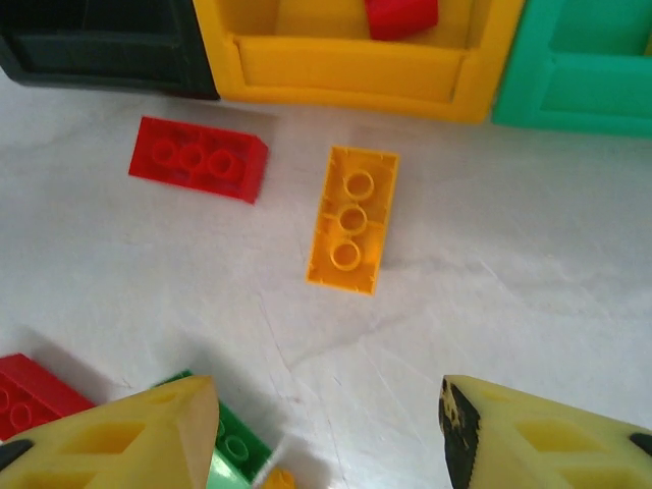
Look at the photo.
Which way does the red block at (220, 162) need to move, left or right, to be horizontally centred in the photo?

right

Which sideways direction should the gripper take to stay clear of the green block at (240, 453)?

right

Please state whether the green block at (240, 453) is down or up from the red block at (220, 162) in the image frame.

down

